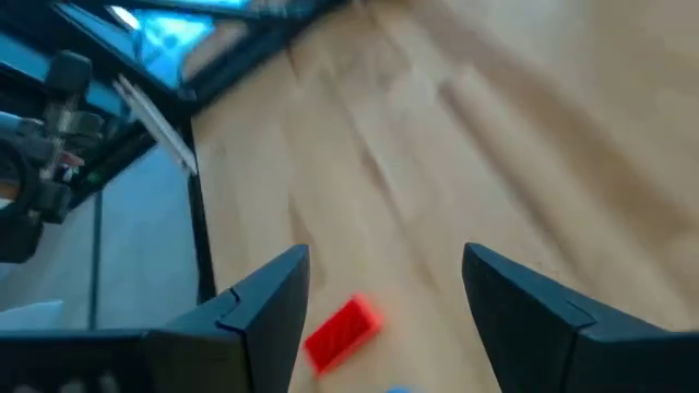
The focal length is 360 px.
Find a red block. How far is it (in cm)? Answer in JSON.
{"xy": [355, 322], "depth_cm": 28.8}
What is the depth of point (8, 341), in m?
0.04
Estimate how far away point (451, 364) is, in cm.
26.7
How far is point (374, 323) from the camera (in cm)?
28.4
